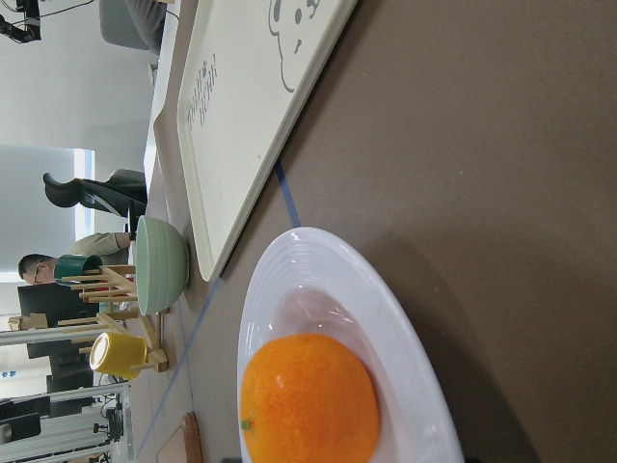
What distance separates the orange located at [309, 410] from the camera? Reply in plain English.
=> The estimated depth of the orange located at [309, 410] from the camera is 0.183 meters.
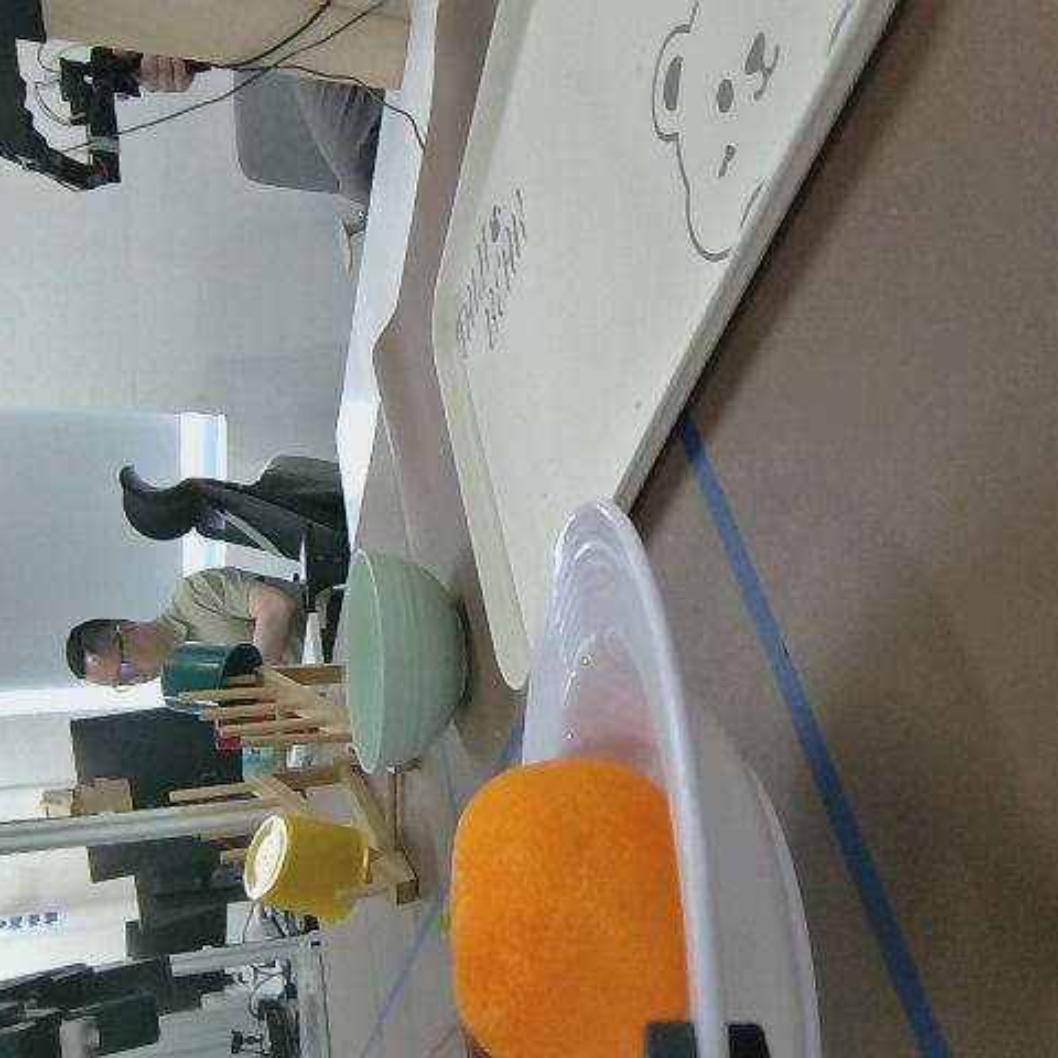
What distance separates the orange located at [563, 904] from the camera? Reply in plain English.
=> The estimated depth of the orange located at [563, 904] from the camera is 0.190 meters.
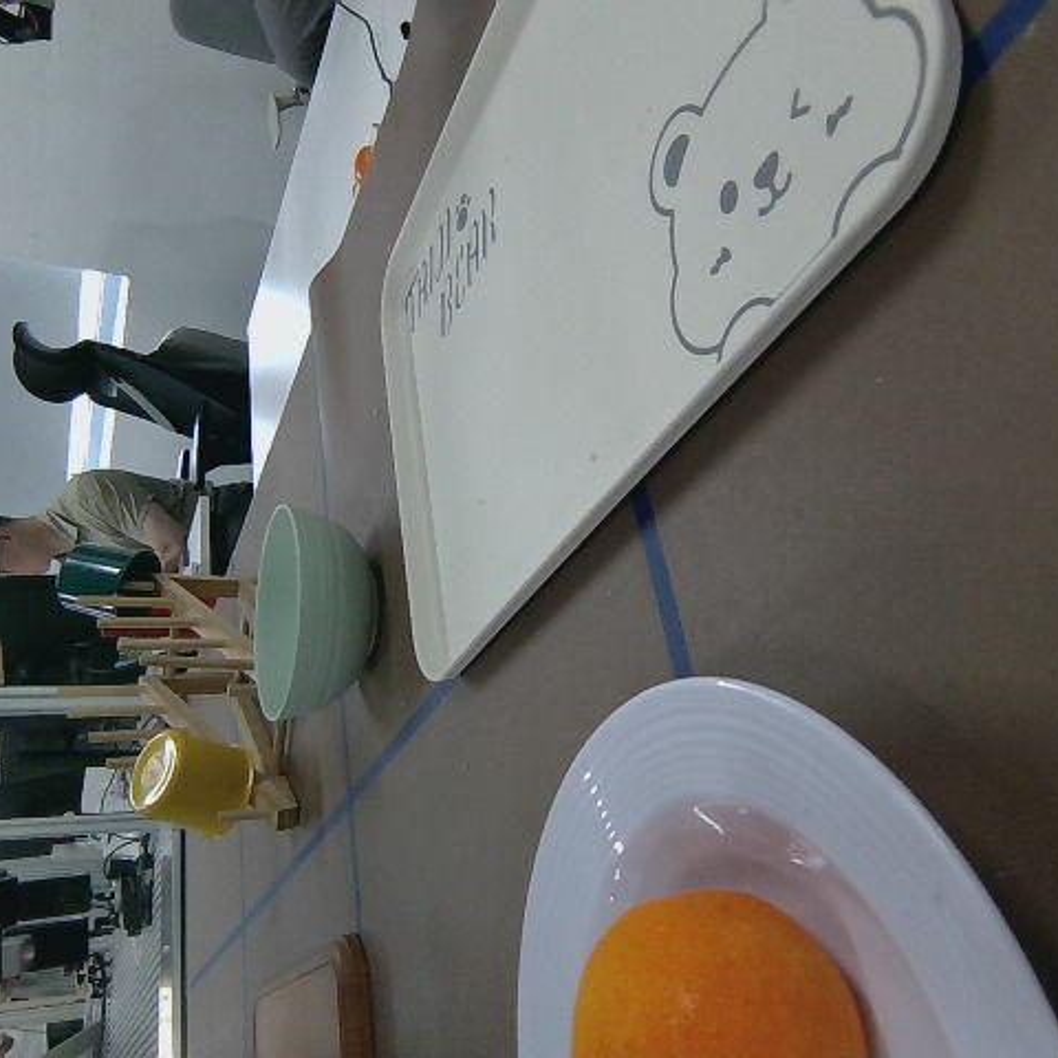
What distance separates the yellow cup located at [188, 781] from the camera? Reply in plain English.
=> The estimated depth of the yellow cup located at [188, 781] from the camera is 0.778 meters.
